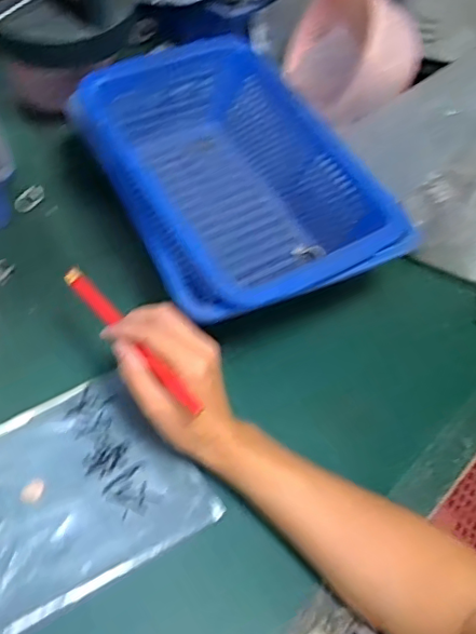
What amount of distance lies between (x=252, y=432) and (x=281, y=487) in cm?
4.3

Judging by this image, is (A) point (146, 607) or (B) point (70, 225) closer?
(A) point (146, 607)

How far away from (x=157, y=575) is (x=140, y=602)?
0.070 ft

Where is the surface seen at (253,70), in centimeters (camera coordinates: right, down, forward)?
(1.1, -24.1, 62.6)

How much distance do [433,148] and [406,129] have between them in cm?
3.7

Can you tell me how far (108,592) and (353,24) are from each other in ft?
1.912

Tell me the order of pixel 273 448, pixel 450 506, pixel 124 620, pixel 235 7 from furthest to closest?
pixel 450 506 > pixel 235 7 > pixel 273 448 > pixel 124 620

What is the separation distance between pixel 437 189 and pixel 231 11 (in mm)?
357

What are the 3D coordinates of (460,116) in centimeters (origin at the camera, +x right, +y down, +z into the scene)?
(21.0, -19.4, 65.3)

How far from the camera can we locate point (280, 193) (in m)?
0.621

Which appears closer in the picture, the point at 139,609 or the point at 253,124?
the point at 139,609

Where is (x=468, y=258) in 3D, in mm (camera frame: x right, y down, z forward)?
(212, -54, 630)

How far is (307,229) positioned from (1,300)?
0.294 meters

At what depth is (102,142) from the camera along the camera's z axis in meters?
0.530

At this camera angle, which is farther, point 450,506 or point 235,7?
point 450,506

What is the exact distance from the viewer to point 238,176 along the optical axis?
0.633 metres

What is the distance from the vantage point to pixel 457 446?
0.530 m

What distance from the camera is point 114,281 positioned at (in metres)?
0.575

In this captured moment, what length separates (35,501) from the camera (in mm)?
432

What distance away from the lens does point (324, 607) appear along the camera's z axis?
17.15 inches

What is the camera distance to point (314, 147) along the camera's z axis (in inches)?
23.45

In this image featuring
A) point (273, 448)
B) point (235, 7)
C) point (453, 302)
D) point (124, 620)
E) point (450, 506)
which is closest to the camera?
point (124, 620)

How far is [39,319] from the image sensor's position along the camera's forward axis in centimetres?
52.6
